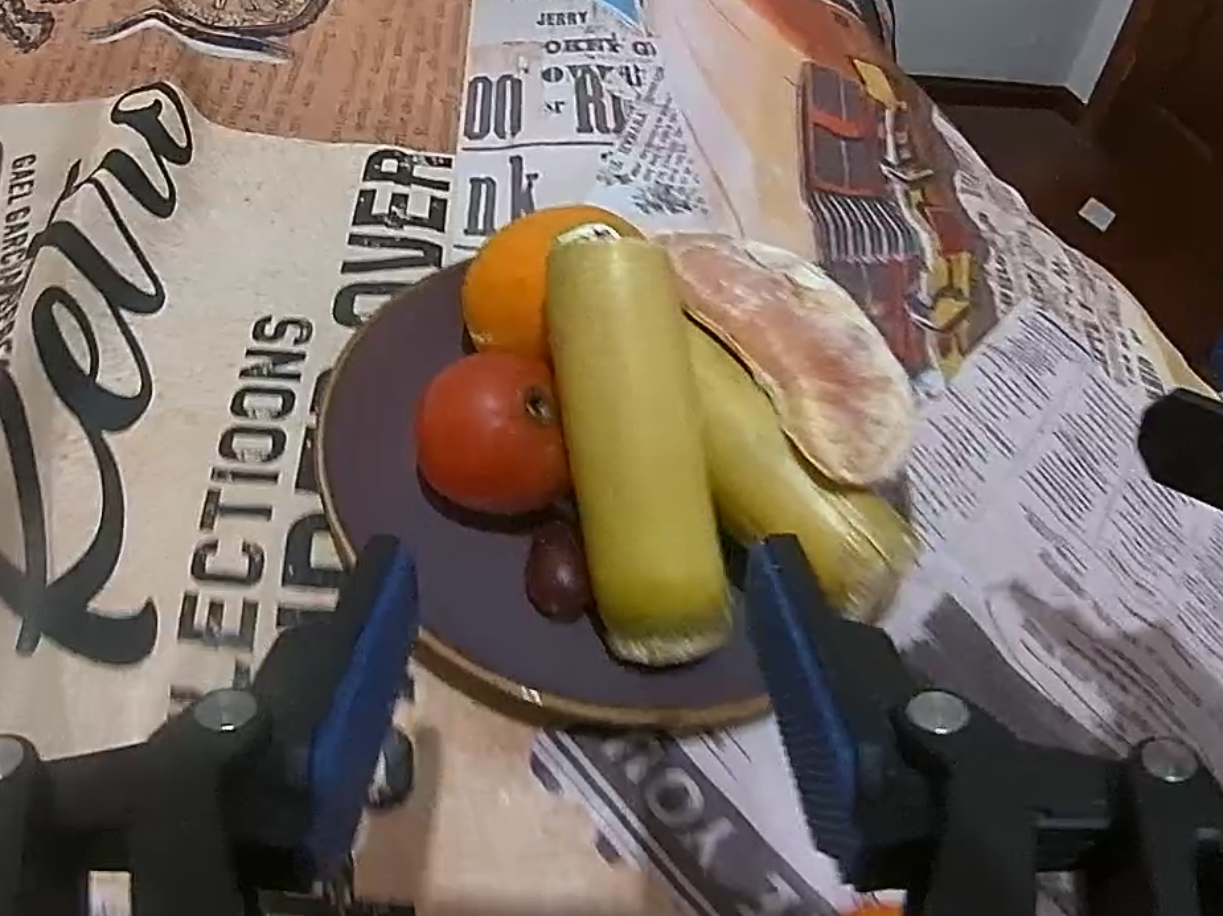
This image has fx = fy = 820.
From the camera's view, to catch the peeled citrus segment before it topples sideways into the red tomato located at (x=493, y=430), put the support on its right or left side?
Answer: left
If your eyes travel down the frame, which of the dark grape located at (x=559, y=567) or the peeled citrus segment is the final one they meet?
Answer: the dark grape
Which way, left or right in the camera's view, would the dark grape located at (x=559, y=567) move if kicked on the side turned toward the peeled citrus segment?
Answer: left
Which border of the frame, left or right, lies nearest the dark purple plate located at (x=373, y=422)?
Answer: left
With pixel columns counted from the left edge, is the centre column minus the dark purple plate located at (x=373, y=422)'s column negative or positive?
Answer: positive
